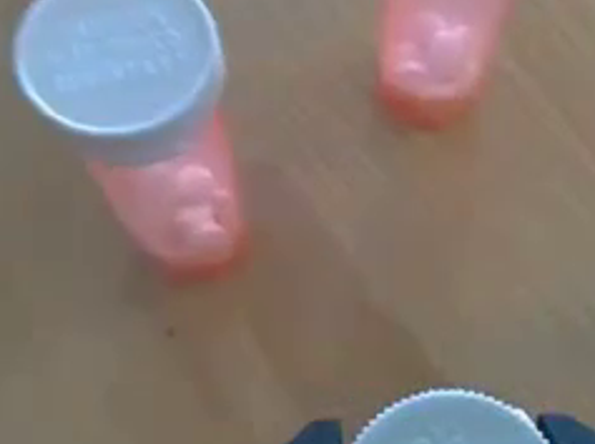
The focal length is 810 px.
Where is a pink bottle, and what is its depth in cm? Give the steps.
Position in the image: (116, 38)
Edges: (89, 163), (222, 64)
Size in the image = sqrt((222 - 89)**2 + (163 - 64)**2) = 166 px
Physical size ~ 2.2 cm
Depth = focal length * physical size / size in the image = 810 * 2.2 / 166 = 10.7 cm
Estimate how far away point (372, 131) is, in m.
0.174
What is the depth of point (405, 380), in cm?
15.9
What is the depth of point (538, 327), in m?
0.163
